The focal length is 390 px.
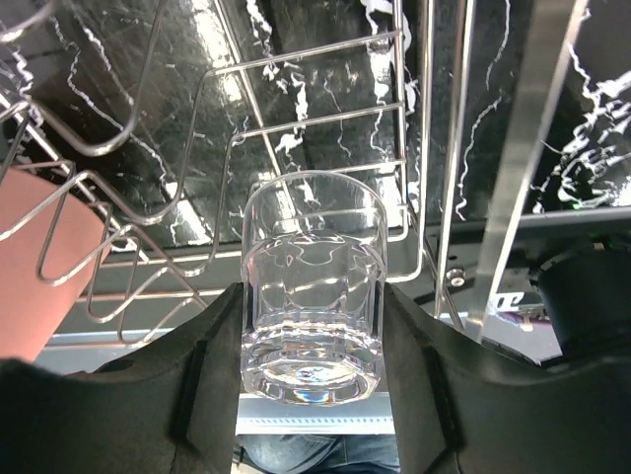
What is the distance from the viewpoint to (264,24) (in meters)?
0.17

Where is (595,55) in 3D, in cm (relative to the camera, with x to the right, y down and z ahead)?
(12.4, -8.3, 17.1)

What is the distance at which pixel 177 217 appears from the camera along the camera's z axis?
26.5 centimetres

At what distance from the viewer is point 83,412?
1.89 inches

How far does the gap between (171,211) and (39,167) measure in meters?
0.08

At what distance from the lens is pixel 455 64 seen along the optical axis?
176 mm

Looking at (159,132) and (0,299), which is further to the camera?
(159,132)

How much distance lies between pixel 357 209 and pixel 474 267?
17.7 centimetres

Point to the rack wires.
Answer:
(297, 123)

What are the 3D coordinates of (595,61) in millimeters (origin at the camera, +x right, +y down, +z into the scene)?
(125, -81, 173)

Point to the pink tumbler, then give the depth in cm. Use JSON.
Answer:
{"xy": [22, 294], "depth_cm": 17.6}

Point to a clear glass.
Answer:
(315, 286)

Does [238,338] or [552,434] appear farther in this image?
[238,338]

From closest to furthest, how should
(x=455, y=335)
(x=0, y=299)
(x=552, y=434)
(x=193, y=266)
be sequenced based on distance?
(x=552, y=434), (x=455, y=335), (x=0, y=299), (x=193, y=266)

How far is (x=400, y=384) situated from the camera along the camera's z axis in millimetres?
114

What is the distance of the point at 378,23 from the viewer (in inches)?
6.45

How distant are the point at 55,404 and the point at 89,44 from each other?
186mm

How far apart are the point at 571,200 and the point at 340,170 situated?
5.79 inches

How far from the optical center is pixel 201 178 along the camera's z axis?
0.24 metres

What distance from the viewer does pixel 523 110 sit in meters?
0.19
